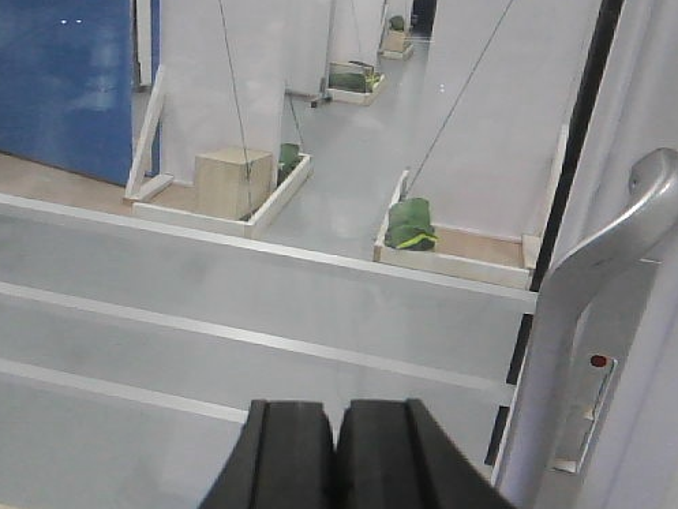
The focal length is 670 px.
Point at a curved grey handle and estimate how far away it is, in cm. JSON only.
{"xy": [659, 182], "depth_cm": 33.3}
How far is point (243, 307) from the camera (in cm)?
45.2
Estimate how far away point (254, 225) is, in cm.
42.4
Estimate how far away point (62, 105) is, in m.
0.43
